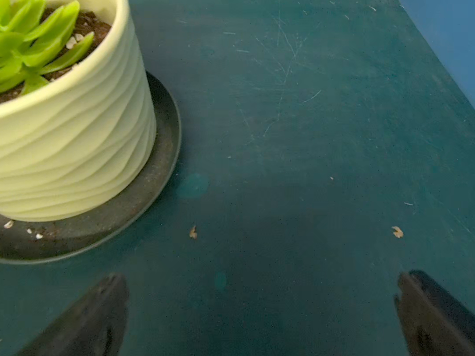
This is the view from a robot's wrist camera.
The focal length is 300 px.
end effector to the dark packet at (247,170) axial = Not found
dark saucer position in the image = (53,234)
planar end effector move to the light green pot at (40,142) = 9 cm to the left, 3 cm up
